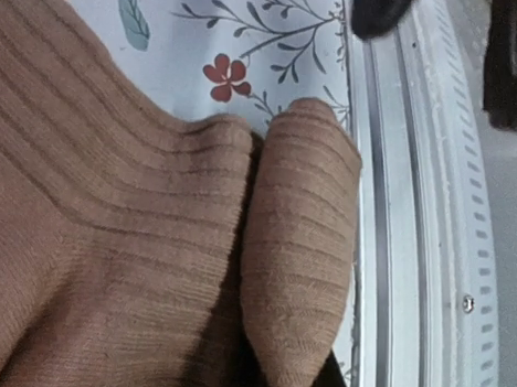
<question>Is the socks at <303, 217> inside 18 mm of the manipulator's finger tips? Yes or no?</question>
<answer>No</answer>
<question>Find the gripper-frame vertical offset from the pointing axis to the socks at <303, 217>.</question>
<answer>Up 39 mm</answer>
